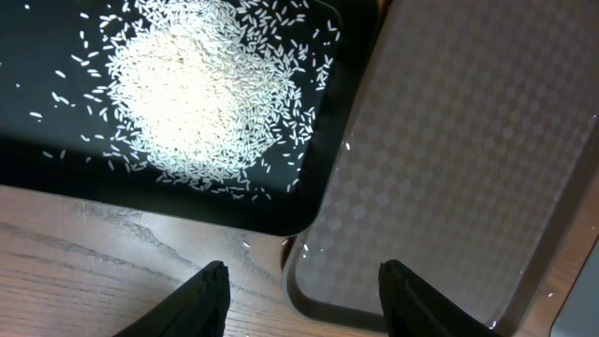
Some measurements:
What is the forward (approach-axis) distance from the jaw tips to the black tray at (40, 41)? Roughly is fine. 14 cm
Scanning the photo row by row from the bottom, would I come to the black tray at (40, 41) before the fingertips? no
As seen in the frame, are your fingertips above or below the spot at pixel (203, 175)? below
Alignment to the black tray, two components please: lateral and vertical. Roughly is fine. 16 cm left; 6 cm up
